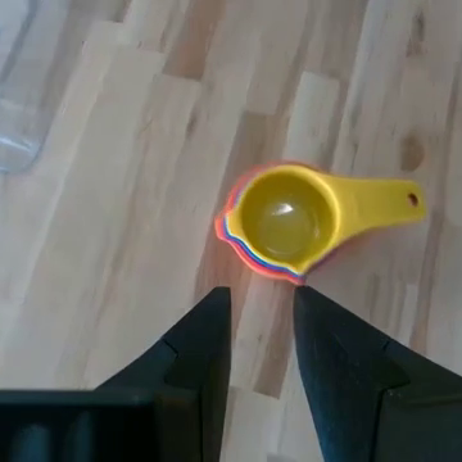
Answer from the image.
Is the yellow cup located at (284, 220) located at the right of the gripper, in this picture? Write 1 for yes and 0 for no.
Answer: 1
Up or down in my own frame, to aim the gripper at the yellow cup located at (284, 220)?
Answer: down
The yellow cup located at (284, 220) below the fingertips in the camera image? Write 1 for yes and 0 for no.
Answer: 0
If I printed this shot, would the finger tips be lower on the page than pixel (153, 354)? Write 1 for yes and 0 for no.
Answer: 0
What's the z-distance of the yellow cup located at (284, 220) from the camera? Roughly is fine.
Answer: about 31 centimetres
